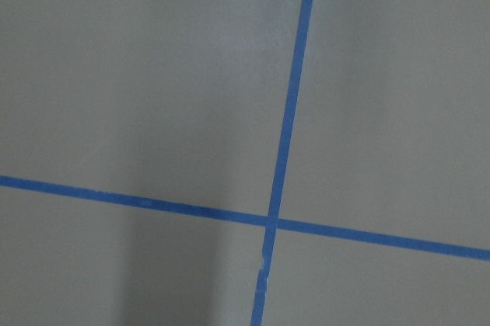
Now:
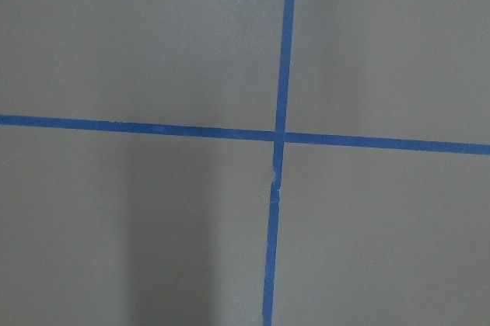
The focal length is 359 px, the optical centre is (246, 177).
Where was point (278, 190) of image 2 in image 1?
[266, 279]
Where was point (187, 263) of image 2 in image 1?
out of view
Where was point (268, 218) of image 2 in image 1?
[253, 308]
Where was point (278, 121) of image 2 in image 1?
[271, 206]
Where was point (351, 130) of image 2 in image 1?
[348, 222]
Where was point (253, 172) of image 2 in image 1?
[241, 257]
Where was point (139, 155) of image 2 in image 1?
[122, 228]
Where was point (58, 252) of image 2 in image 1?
[28, 322]
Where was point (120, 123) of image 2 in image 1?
[106, 192]
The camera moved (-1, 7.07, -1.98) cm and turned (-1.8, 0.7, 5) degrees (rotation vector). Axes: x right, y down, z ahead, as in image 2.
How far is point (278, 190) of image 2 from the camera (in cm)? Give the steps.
In image 1: (266, 279)
Lens distortion: small
Corrected for the turn = (266, 279) rotated by (1.8, -0.7, -5) degrees = (270, 265)
Shift in y = 265 - 190 = 75 px
Pixels from centre = 265 - 177 = 88 px
Depth = (focal length · move down - pixels from centre · move ahead) / shift = (359 · 7.07 - 88 · (-1.98)) / 75 = (2538.13 - (-174.24)) / 75 = 2712.37 / 75 = 36.2 cm
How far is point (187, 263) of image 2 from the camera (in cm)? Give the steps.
In image 1: out of view, so can't triangulate
Estimated depth ≈ 36.5 cm
